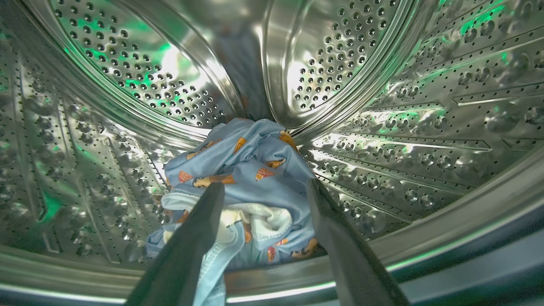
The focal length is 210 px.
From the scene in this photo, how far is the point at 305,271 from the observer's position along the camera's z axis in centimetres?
14.8

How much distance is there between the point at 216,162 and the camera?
242 millimetres

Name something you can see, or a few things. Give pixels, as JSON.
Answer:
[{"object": "steel drum", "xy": [382, 127]}]
